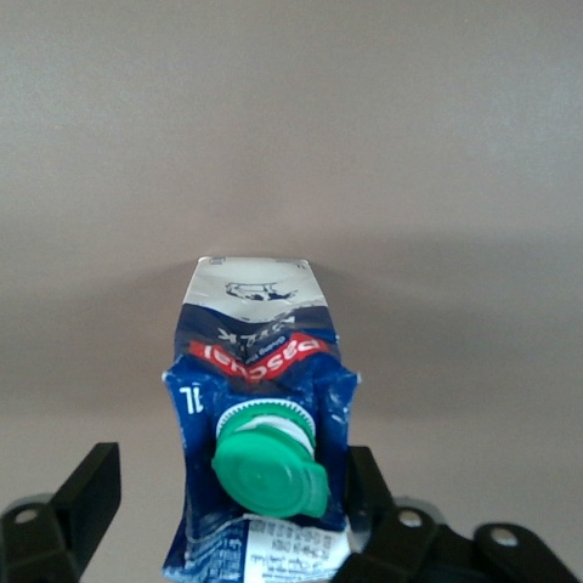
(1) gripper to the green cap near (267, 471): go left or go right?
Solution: right
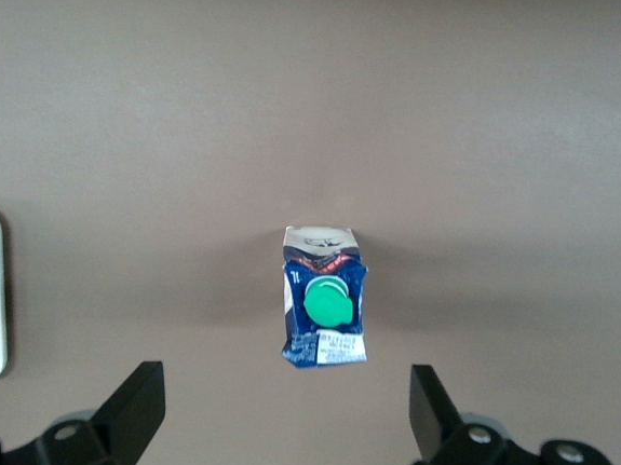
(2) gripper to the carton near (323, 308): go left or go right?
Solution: right
